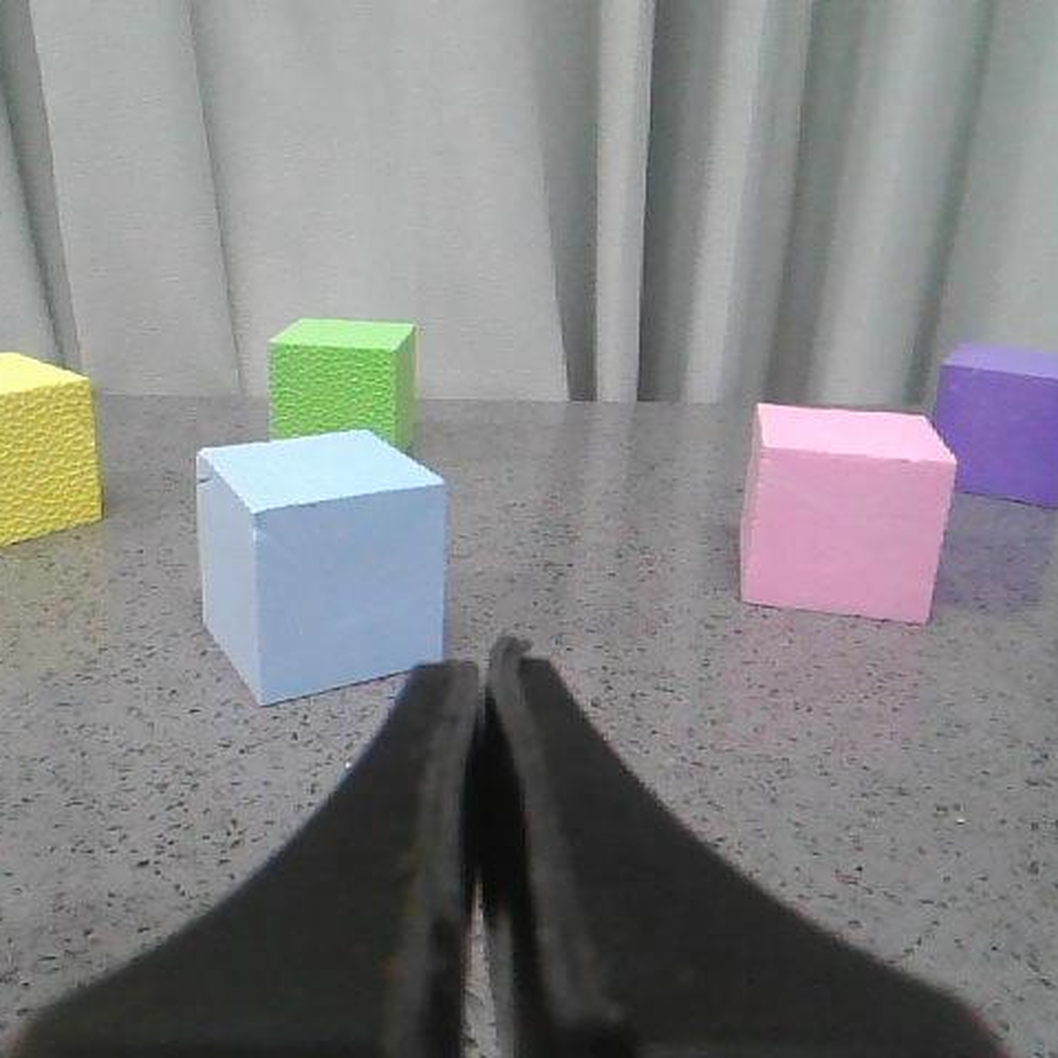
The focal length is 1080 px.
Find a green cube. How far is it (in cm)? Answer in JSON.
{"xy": [342, 373], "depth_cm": 49.9}
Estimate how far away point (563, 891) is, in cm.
7.3
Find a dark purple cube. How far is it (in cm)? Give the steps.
Pixel: (1010, 406)
Opposite edges: (993, 494), (1020, 349)
Size in the image = √((1020 − 993)² + (494 − 349)²) = 147 px
Real size ≈ 7.3 cm
Depth = focal length × real size / size in the image = 1080 × 7.3 / 147 = 53.6 cm
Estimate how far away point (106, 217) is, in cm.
59.6
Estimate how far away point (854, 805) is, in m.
0.276
